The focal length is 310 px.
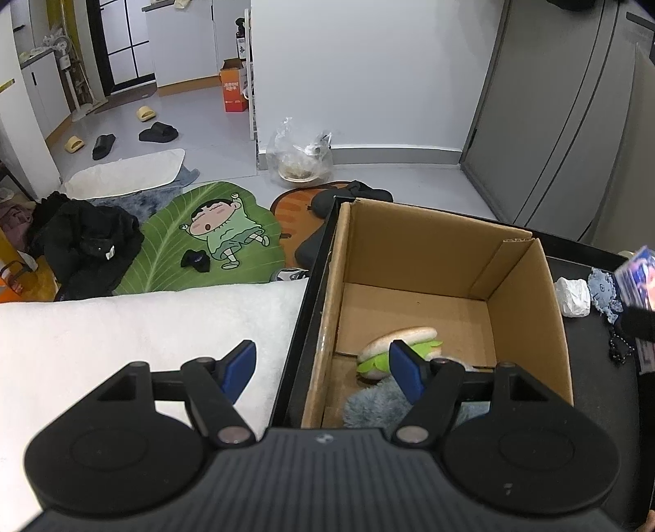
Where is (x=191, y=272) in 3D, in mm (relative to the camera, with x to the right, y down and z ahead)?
(-373, -5, 813)

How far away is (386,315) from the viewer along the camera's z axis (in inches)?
9.75

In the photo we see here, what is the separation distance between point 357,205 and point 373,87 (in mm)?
974

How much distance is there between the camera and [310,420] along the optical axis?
0.122 meters

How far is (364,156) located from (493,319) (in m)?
1.052

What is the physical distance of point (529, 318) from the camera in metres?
0.180

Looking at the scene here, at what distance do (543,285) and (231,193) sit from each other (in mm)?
1031

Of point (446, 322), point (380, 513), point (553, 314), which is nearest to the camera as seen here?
point (380, 513)

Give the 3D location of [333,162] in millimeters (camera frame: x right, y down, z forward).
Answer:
(46, -443, 1153)

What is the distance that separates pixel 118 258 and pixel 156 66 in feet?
5.530

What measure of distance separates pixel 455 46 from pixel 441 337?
1.115 m

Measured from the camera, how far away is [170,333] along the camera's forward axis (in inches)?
9.39

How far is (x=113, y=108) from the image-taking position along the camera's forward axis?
168.3 cm

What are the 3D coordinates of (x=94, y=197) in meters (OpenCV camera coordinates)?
(-0.982, -0.328, 1.012)

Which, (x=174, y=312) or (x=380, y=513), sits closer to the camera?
(x=380, y=513)

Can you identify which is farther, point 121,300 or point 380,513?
point 121,300

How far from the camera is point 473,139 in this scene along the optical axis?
1.127m

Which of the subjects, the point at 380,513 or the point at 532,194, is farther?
the point at 532,194

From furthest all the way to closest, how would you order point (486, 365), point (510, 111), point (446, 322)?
point (510, 111) → point (446, 322) → point (486, 365)

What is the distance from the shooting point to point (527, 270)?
19.1cm

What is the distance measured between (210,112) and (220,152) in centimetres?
49.8

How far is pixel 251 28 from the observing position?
2.304ft

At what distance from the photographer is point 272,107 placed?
951mm
